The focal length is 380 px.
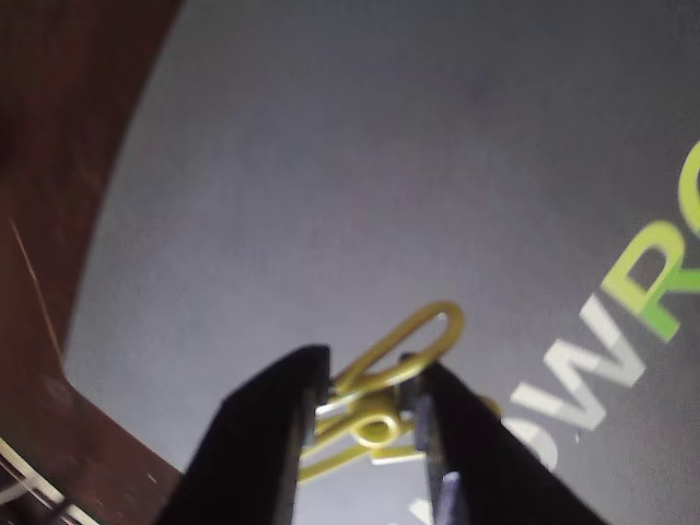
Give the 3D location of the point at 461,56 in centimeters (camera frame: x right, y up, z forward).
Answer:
(5.6, 9.2, 15.1)

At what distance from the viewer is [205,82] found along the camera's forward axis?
0.192 m

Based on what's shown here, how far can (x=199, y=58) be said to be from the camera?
0.187 metres

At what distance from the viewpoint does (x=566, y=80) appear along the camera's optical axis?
0.144 metres

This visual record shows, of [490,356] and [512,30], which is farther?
[490,356]

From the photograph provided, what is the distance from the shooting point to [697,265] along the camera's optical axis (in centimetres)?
15.7

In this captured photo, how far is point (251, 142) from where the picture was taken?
199mm

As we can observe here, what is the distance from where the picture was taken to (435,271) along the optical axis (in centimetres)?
19.9

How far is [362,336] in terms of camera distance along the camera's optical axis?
0.234 meters

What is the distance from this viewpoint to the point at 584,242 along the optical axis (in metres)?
0.169

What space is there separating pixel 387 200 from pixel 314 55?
73mm

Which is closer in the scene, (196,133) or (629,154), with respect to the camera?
(629,154)

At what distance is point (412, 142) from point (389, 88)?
0.98 inches

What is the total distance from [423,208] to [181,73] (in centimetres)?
14.0

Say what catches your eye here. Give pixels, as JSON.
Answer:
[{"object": "yellow-green clothespin", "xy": [382, 411]}]

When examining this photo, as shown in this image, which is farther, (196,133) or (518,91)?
(196,133)

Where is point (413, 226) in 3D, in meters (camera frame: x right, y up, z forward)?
(0.048, 0.030, 0.191)
